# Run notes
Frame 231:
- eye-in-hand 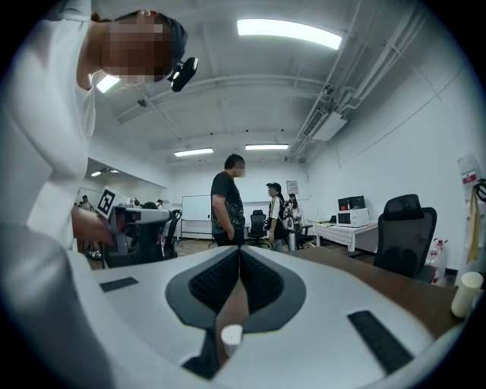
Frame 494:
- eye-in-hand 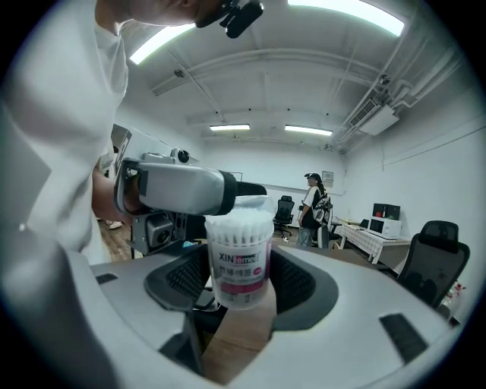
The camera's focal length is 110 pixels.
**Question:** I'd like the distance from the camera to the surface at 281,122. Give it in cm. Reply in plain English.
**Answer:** From the viewpoint of this photo, the surface at 281,122 is 318 cm away.

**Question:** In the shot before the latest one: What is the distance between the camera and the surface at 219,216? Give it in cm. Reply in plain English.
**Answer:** The camera is separated from the surface at 219,216 by 102 cm.

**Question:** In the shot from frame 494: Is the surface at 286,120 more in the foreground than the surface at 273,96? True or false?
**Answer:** False

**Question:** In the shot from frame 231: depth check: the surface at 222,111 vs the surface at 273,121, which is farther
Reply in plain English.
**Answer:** Out of the surface at 222,111 and the surface at 273,121, the one further from the camera is the surface at 273,121.

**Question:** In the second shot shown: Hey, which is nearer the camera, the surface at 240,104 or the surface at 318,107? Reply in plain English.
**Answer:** The nearer to the camera, of the surface at 240,104 and the surface at 318,107, is the surface at 318,107.

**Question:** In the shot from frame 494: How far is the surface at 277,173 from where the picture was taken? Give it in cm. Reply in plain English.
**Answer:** The surface at 277,173 is at a depth of 408 cm.

